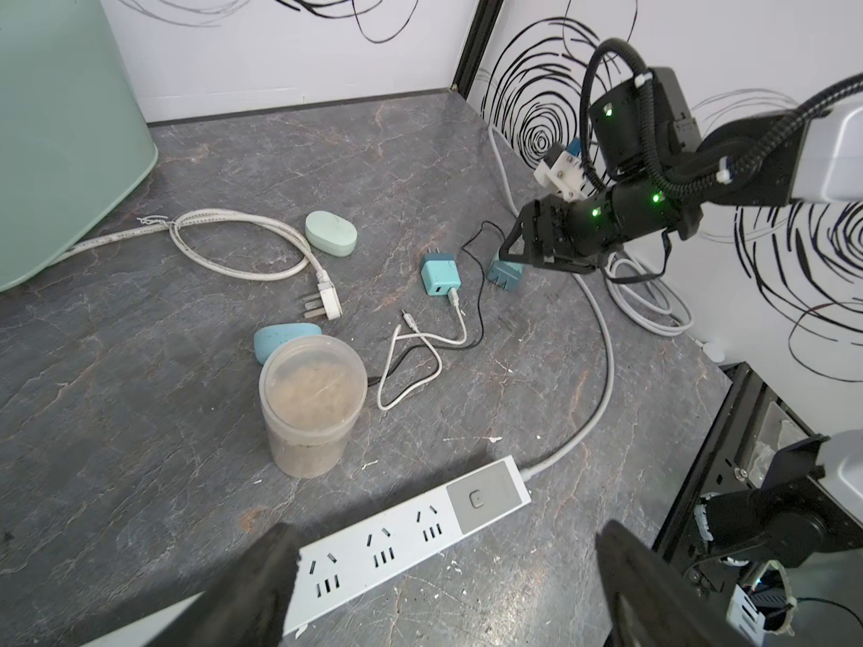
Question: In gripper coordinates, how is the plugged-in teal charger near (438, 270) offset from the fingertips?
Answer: Left 0.8 cm, down 5.6 cm, forward 36.3 cm.

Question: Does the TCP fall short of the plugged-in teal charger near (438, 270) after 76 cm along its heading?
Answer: No.

